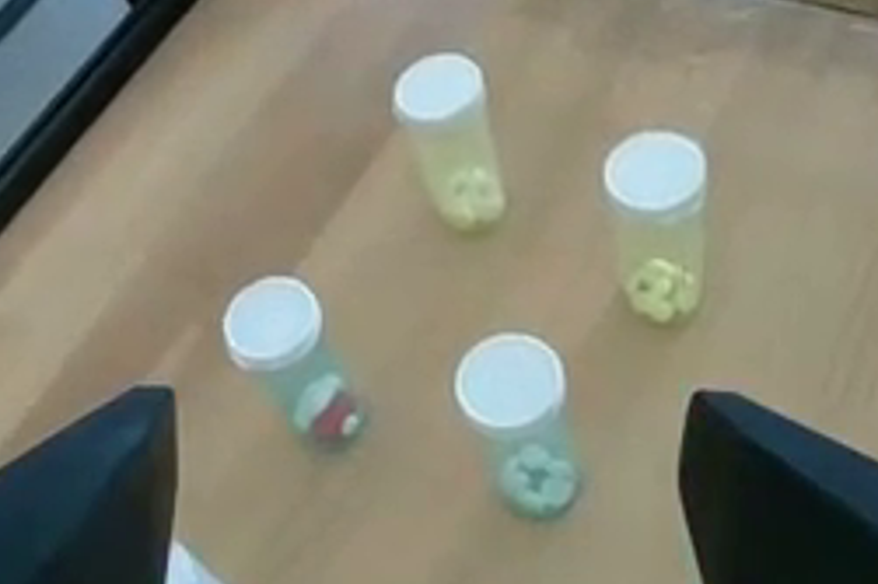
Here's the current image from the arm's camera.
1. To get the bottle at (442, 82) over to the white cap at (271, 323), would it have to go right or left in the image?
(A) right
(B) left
(B)
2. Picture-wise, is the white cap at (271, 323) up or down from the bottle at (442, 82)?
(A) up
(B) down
(B)
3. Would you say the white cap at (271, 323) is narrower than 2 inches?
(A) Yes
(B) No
(A)
